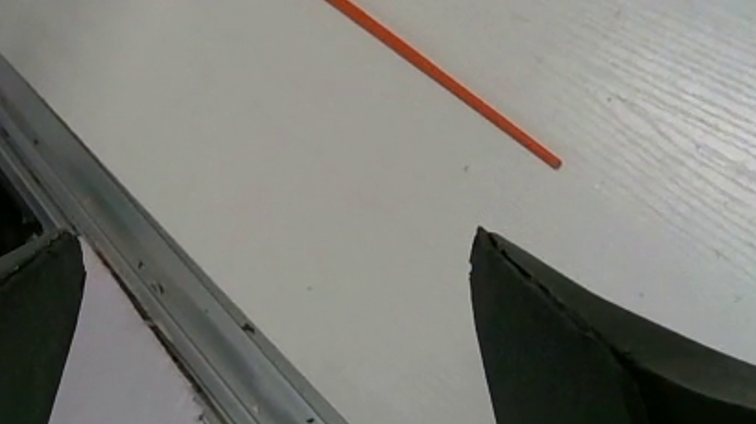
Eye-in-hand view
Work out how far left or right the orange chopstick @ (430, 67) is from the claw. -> Right: 6.8 cm.
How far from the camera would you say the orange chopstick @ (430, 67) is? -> 36.7 cm.
